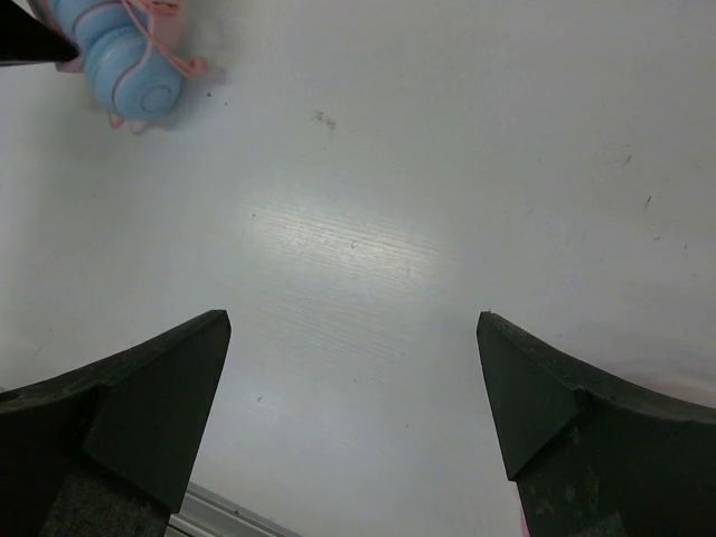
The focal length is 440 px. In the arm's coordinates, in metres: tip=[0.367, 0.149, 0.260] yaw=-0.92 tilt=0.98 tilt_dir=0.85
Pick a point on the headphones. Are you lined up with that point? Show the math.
Headphones: at (135, 75)
Where the gripper would land, going straight down: (444, 308)
Error right in the picture ≈ -0.275 m
Error up in the picture ≈ 0.215 m
Picture right, in the arm's axes = (cos(yaw), sin(yaw)) = (cos(-0.92), sin(-0.92)) = (0.606, -0.796)
Picture up, in the arm's axes = (-sin(yaw), cos(yaw)) = (0.796, 0.606)
Move = error right × picture right + error up × picture up = -0.275 × (0.606, -0.796) + 0.215 × (0.796, 0.606) = (0.004, 0.349) m
New position = tip + move = (0.367, 0.149) + (0.004, 0.349) = (0.371, 0.498) m
Length of the move = √(0.004² + 0.349²) = 0.349 m
Lined up (within 0.02 m)? 0.349 ≥ 0.02, so no
